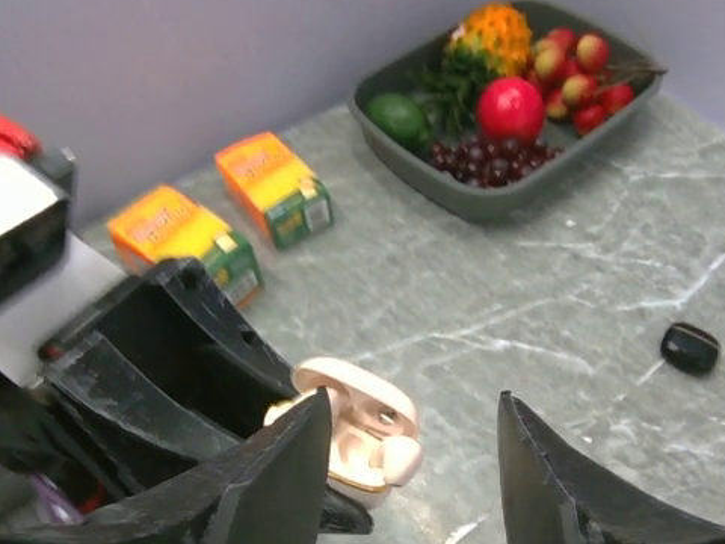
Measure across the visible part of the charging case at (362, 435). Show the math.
Real size ≈ 6.1 cm
Edge pixels: (293, 370), (410, 479)
Size in pixels = √((410 - 293)² + (479 - 370)²) = 160 px
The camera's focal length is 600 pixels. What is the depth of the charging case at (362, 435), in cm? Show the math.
Depth = focal length × real size / size in pixels = 600 × 6.1 / 160 = 22.9 cm
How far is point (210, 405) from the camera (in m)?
0.256
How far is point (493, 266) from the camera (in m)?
0.628
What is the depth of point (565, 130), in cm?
73.9
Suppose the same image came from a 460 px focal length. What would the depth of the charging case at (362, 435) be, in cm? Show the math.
Depth = focal length × real size / size in pixels = 460 × 6.1 / 160 = 17.5 cm
